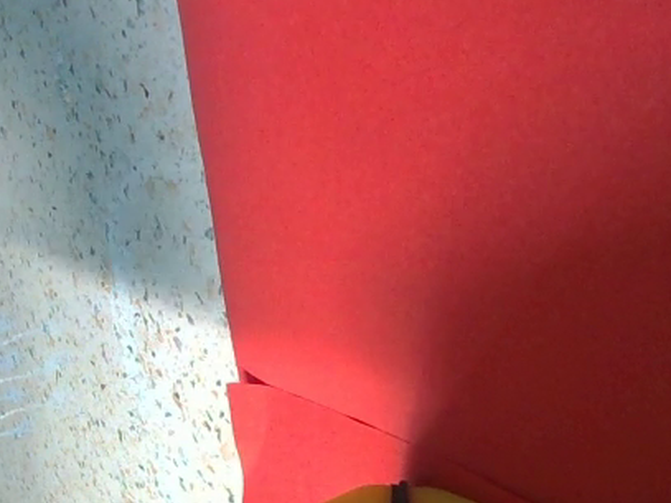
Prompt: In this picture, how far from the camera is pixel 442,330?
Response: Approximately 8.0 centimetres.

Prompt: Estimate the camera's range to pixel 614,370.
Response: Approximately 6.2 centimetres.

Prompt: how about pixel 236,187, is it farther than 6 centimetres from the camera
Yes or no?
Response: Yes.

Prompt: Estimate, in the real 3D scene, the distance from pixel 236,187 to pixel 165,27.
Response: Approximately 3.2 centimetres.

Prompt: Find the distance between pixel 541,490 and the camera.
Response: Approximately 7.3 centimetres.

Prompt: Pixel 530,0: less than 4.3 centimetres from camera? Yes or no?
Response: No.

